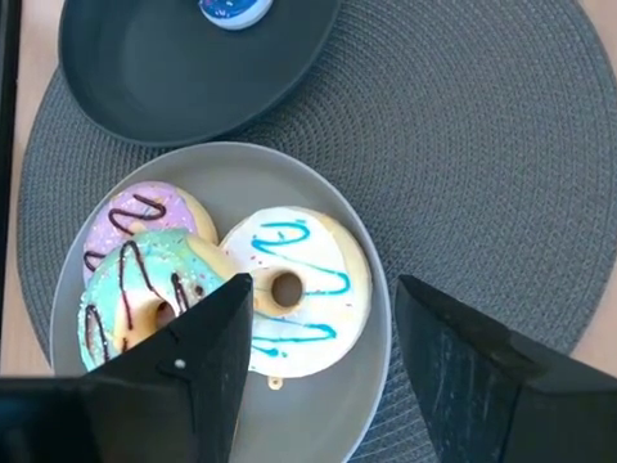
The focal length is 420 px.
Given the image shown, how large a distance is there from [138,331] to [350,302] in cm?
9.6

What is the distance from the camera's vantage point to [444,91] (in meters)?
0.229

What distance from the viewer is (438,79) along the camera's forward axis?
0.758ft

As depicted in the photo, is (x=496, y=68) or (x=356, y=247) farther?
(x=496, y=68)

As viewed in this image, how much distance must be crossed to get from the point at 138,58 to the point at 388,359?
0.253 metres

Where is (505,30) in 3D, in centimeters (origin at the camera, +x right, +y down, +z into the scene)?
(10.5, -10.8, 22.7)

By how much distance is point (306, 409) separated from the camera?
214mm

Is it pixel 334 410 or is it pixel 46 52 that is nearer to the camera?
pixel 334 410

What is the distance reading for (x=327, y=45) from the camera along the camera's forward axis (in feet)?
0.827

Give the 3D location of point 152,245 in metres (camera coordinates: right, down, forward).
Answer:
(-0.070, 0.006, 0.183)

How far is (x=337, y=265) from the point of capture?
0.630 feet

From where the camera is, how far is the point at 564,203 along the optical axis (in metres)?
0.204

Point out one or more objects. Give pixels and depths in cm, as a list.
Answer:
- pink donut [144,217]: 22.0 cm
- white donut [296,296]: 20.1 cm
- green donut [151,302]: 18.2 cm

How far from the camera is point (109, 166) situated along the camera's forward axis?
27.7 centimetres

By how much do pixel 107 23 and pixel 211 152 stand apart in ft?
0.477

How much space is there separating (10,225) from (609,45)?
0.387m

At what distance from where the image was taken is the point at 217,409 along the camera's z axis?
74 millimetres

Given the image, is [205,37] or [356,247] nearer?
[356,247]
